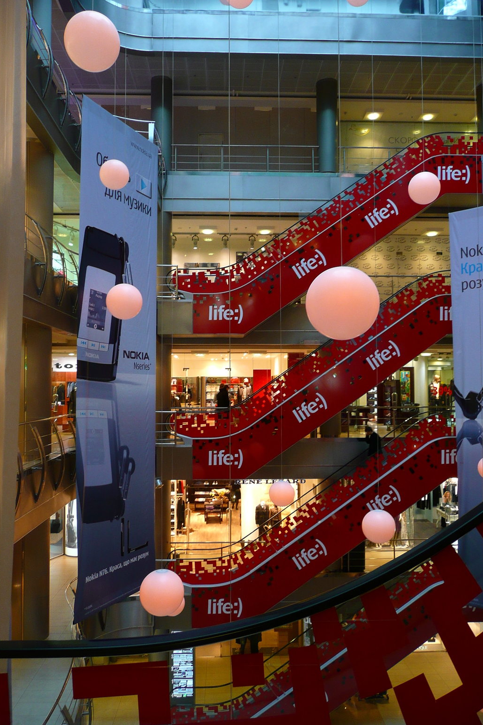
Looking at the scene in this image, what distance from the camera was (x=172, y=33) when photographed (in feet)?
35.6

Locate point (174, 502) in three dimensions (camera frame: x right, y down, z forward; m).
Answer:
(-1.62, 3.38, 13.57)

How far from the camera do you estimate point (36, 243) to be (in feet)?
23.8

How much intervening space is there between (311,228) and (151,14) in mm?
5705

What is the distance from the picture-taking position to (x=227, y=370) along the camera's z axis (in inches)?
620

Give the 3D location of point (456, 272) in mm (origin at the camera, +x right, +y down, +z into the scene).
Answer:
(3026, -1269, 7947)

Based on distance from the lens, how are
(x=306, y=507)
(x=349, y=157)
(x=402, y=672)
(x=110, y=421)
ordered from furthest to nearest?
(x=349, y=157) → (x=306, y=507) → (x=110, y=421) → (x=402, y=672)

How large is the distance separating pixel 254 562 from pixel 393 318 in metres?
4.52

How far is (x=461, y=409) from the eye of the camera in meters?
7.90

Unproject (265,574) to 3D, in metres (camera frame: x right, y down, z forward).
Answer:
(0.37, 3.19, 8.48)

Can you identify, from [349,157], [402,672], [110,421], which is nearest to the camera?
[402,672]

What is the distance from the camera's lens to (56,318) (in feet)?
27.1

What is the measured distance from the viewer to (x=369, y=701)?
2053 mm

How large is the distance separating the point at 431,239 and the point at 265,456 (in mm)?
9147

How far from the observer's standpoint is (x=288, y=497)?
639 cm

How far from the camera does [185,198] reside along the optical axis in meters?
11.5

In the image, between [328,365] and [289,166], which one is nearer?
[328,365]

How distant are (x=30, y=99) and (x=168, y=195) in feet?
15.1

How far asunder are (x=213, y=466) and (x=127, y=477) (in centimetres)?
227

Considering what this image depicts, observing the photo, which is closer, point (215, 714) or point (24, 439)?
point (215, 714)

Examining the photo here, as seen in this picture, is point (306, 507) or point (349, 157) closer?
point (306, 507)

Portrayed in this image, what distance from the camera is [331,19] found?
37.4 ft

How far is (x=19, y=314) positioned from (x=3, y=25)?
1177mm
